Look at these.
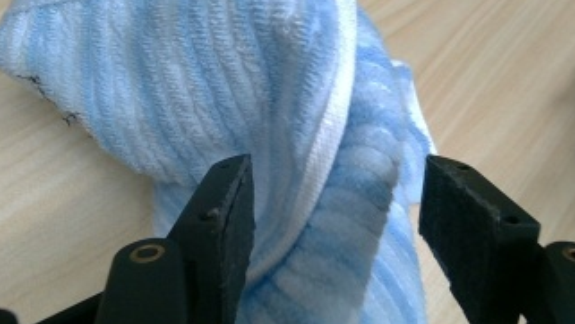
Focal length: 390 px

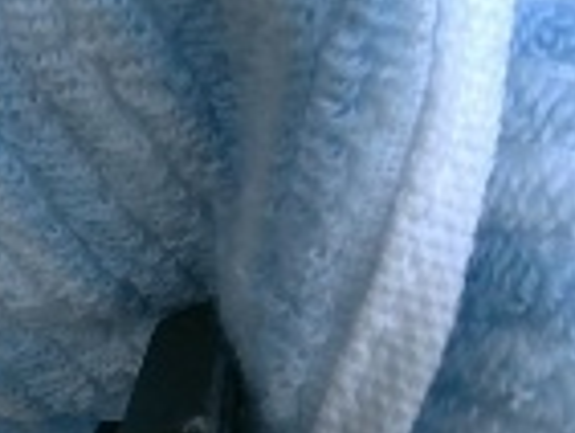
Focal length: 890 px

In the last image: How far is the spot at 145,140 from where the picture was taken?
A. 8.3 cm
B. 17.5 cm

A. 8.3 cm

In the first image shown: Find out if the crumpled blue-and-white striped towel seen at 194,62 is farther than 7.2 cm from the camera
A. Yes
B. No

A. Yes

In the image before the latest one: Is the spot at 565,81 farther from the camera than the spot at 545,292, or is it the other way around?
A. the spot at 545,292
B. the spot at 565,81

B. the spot at 565,81

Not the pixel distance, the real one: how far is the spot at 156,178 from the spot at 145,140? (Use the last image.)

0.4 cm

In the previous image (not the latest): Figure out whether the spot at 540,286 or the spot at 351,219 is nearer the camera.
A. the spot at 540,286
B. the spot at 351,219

A. the spot at 540,286

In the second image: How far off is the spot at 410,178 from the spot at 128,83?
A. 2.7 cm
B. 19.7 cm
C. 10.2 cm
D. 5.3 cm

A. 2.7 cm

